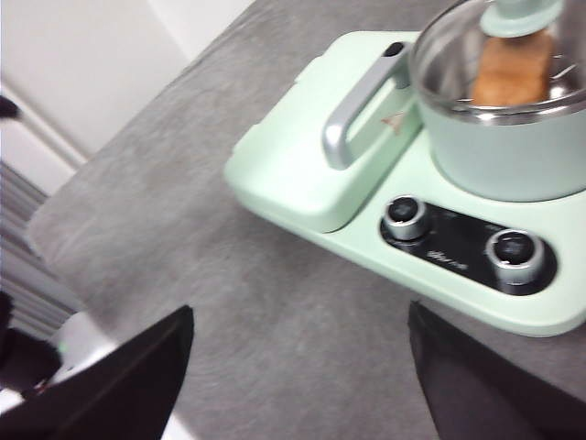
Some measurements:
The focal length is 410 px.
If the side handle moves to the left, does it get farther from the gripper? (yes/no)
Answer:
no
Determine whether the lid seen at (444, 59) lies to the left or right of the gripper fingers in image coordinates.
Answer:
right
